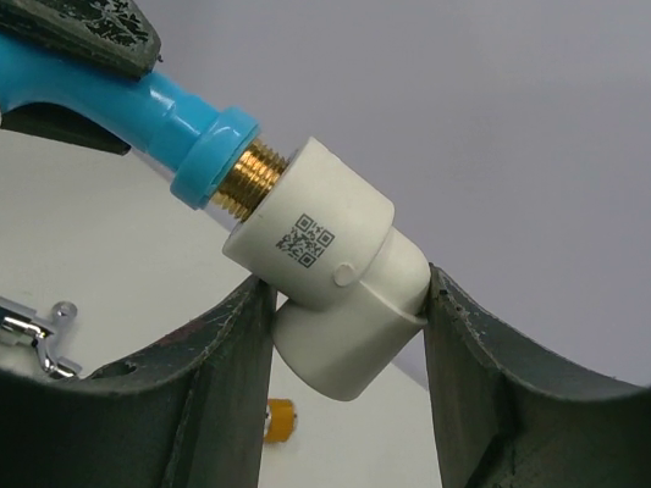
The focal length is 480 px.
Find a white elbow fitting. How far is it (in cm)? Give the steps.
Position in the image: (320, 239)
Edge pixels: (257, 208), (405, 345)
Size in the image = sqrt((405 - 257)^2 + (345 - 208)^2) = 202 px
Physical size ≈ 5.4 cm
Distance from the camera = focal length * physical size / size in the image = 480 * 5.4 / 202 = 12.8 cm
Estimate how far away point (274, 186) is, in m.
0.120
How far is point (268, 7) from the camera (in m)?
0.656
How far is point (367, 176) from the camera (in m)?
0.672
